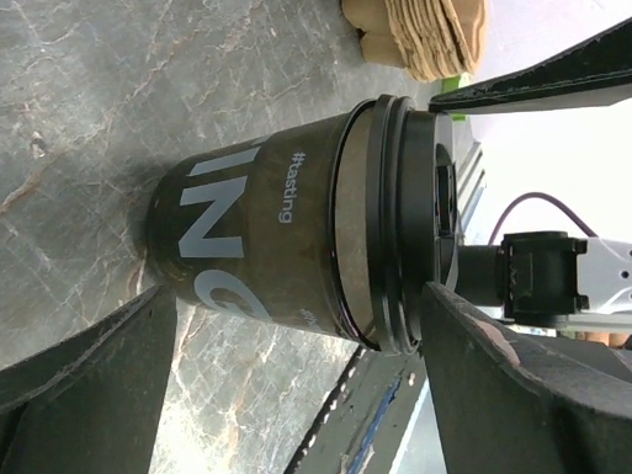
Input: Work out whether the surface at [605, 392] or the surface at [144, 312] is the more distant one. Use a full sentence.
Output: In this photo, of the surface at [605, 392] and the surface at [144, 312], the more distant one is the surface at [144, 312].
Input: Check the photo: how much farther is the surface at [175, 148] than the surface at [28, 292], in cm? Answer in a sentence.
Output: The distance from the camera to the surface at [175, 148] minus the distance to the surface at [28, 292] comes out to 6.1 centimetres.
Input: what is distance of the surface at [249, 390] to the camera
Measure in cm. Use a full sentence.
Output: Relative to the camera, the surface at [249, 390] sits at a depth of 27.5 centimetres.
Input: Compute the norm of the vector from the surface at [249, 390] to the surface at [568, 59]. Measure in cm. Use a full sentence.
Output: The surface at [568, 59] lies at a distance from the surface at [249, 390] of about 21.0 centimetres.
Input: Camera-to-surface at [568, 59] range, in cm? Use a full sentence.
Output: The distance from the camera to the surface at [568, 59] is 14.1 centimetres.
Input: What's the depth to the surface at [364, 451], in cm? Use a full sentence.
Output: The surface at [364, 451] appears at a camera distance of 39.6 centimetres.
